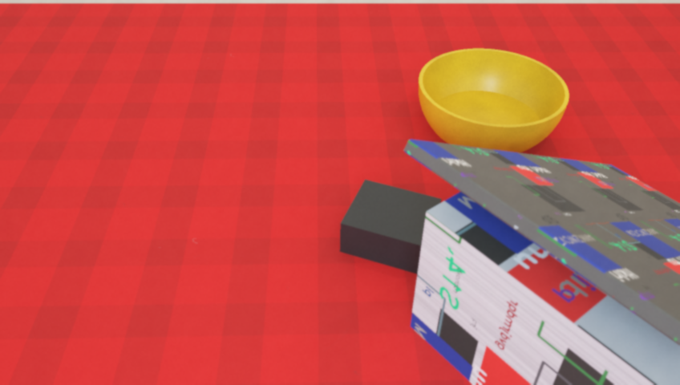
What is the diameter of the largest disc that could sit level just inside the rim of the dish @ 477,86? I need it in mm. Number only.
76
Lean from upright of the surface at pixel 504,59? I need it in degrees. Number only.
5
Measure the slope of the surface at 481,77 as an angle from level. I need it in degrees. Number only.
65
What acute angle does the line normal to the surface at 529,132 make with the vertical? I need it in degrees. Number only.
84
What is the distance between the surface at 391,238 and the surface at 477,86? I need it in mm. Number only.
157
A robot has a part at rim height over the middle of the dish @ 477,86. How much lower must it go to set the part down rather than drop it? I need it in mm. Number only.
23
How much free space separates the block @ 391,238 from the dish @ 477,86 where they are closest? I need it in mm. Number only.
54
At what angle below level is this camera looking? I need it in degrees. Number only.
41
